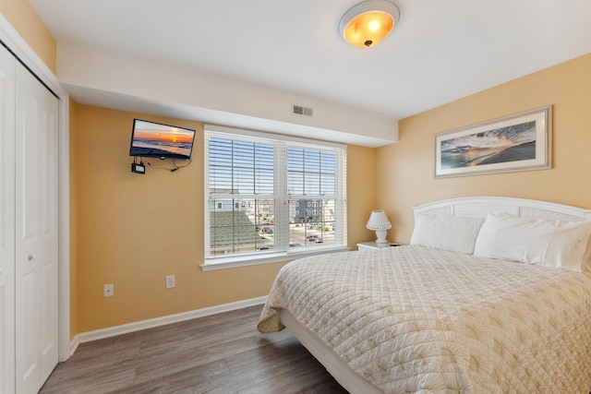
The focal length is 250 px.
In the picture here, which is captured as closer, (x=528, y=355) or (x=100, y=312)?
(x=528, y=355)

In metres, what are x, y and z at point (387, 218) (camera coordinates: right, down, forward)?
(1.38, 0.32, 3.71)

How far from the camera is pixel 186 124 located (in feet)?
8.87

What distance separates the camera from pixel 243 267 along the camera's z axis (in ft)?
9.71

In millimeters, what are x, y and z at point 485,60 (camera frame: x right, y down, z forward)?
(1637, -1179, 2127)

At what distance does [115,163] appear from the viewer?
2.36m

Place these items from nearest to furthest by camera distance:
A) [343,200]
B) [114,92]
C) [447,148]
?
[114,92] < [447,148] < [343,200]

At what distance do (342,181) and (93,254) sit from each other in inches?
122

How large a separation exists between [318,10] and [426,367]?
78.6 inches

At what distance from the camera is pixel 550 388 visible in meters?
1.21

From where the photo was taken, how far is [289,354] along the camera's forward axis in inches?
79.3

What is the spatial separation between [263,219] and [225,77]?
1.69 metres

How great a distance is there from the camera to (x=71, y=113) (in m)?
2.12

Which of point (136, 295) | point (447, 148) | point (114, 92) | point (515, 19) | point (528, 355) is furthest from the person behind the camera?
point (447, 148)

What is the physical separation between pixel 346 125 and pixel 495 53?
5.03 feet

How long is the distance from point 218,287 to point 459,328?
241 centimetres

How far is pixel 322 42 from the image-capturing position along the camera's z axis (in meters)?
1.90

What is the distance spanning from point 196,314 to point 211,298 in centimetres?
21

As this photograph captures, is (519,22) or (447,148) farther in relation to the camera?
(447,148)

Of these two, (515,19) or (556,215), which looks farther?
(556,215)

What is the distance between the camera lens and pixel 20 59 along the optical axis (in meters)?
1.47

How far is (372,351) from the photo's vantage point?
1.21 meters

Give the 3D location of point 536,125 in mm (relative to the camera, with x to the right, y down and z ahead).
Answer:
(2282, -683, 2340)
